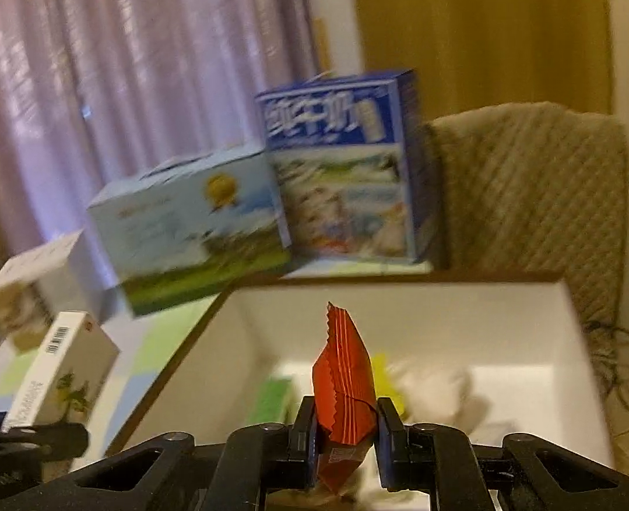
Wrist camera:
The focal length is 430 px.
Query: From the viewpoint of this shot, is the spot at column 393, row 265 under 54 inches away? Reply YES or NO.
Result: YES
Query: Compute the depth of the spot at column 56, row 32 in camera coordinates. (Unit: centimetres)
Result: 124.9 centimetres
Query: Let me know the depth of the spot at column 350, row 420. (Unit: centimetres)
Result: 11.2 centimetres
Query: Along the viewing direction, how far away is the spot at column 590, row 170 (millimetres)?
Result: 699 millimetres
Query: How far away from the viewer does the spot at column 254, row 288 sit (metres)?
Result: 0.465 metres
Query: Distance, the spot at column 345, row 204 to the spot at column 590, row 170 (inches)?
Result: 18.9 inches
